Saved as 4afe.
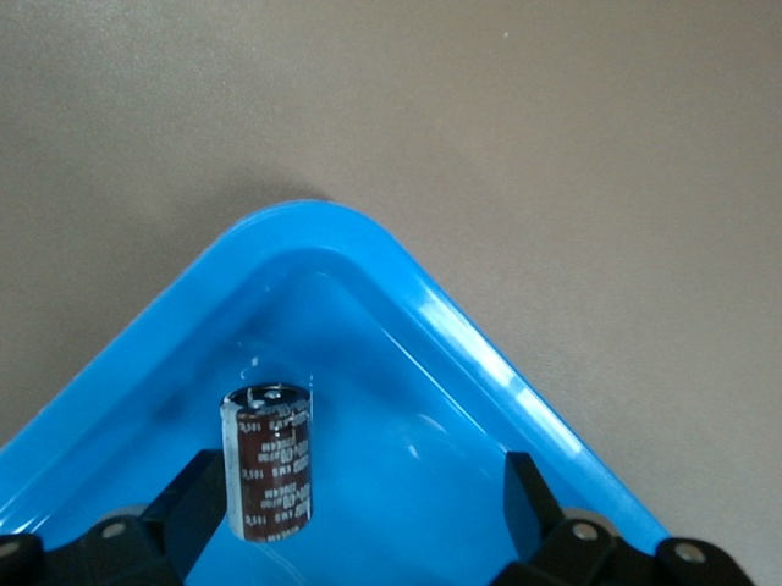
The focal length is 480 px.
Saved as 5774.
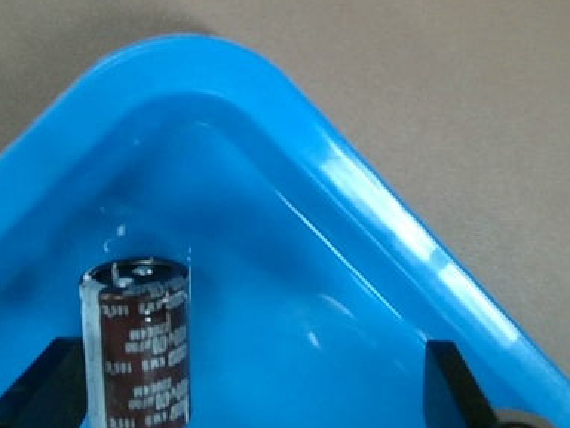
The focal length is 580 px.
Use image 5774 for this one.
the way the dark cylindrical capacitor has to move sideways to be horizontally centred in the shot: right.
